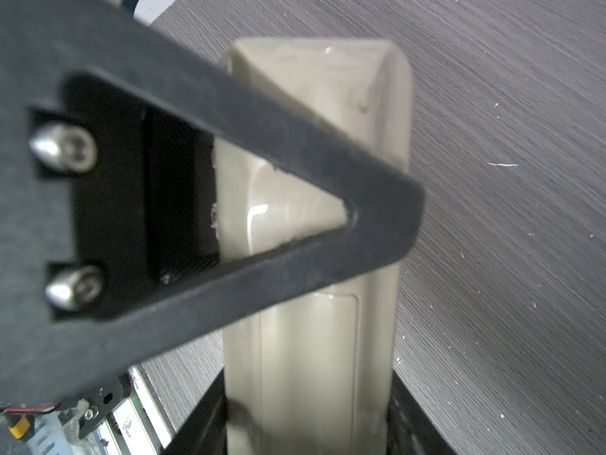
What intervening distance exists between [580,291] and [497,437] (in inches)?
4.89

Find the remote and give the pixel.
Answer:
(313,355)

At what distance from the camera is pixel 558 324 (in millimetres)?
195

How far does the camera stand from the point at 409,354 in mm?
210

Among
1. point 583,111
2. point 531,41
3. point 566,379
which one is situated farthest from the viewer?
point 531,41

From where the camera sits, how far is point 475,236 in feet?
0.718

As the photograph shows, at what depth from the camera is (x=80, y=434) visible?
0.776 feet

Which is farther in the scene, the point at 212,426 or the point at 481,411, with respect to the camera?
the point at 481,411

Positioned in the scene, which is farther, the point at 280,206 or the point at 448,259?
the point at 448,259

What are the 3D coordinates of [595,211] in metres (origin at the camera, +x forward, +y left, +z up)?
(0.206, -0.240, 0.012)

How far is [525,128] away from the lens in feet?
0.752

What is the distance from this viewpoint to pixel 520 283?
0.673 feet

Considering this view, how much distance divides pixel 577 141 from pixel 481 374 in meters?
0.204

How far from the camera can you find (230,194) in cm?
6.1

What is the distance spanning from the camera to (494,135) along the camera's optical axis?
0.233 m

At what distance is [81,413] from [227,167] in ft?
1.031

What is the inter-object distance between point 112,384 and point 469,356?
321 millimetres

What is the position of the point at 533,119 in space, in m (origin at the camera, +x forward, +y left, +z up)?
(0.229, -0.209, 0.092)
